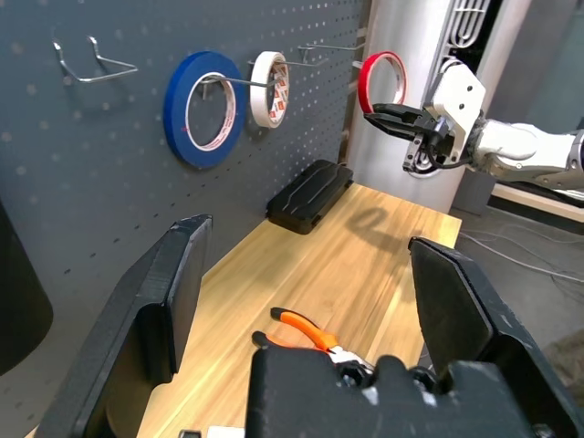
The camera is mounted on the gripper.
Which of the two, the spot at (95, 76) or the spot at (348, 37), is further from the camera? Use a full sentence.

In this photo, of the spot at (95, 76) and the spot at (348, 37), the more distant one is the spot at (348, 37).

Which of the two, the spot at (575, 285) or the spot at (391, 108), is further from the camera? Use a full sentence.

In this photo, of the spot at (575, 285) and the spot at (391, 108), the more distant one is the spot at (575, 285).

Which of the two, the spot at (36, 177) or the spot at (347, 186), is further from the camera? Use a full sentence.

In this photo, of the spot at (36, 177) and the spot at (347, 186), the more distant one is the spot at (347, 186).

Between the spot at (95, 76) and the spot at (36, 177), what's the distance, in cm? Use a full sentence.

The segment joining the spot at (95, 76) and the spot at (36, 177) has a length of 9 centimetres.

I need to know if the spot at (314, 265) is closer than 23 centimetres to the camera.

no

